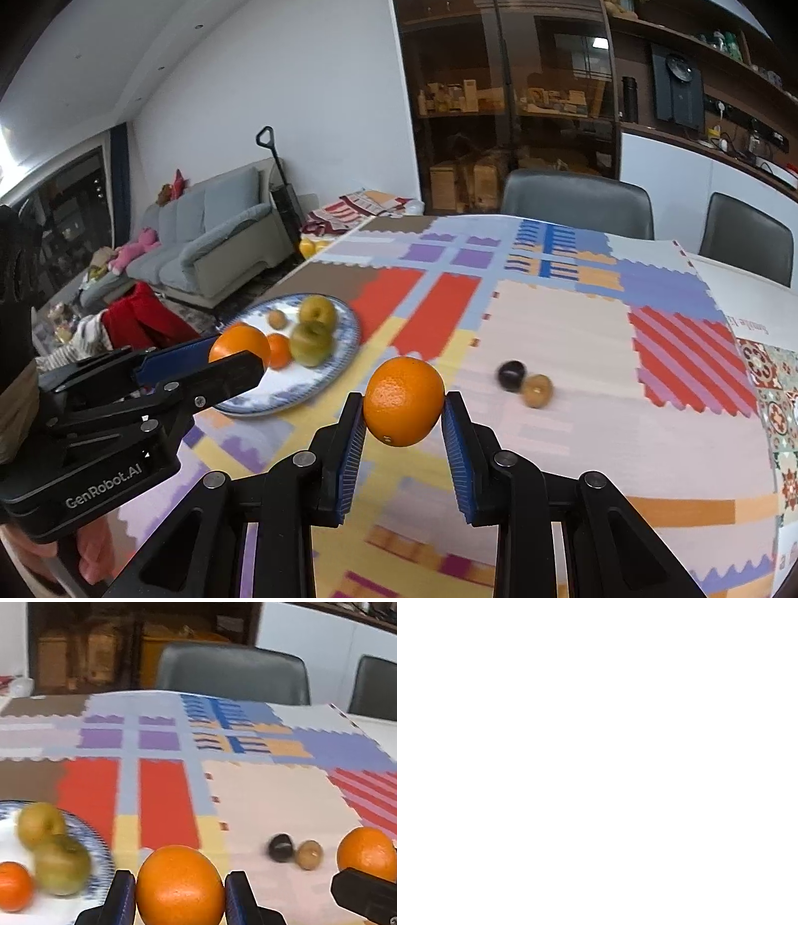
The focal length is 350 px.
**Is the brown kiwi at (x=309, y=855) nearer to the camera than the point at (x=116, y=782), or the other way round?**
brown kiwi at (x=309, y=855)

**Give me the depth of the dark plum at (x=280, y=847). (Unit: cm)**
32.0

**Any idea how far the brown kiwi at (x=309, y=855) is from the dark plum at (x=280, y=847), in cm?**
3.0

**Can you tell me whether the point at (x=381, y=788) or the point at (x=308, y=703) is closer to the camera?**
point at (x=381, y=788)

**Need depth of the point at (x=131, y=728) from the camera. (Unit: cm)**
54.7

